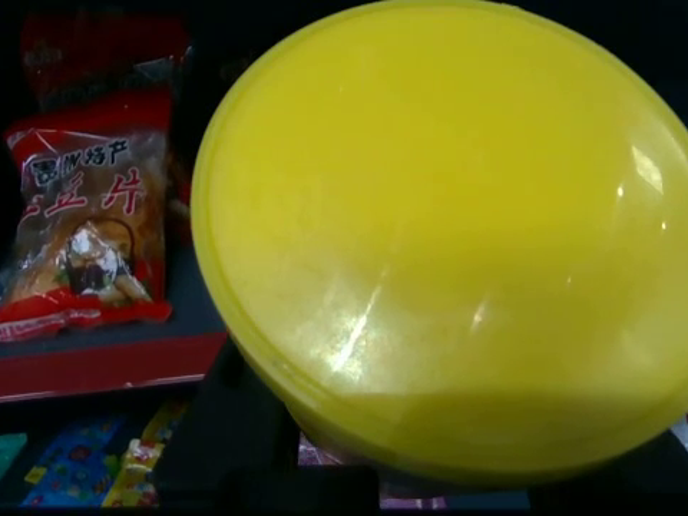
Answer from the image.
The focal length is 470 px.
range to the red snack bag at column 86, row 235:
444 millimeters
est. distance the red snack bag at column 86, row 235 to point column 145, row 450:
502 millimeters
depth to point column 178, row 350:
400 millimeters
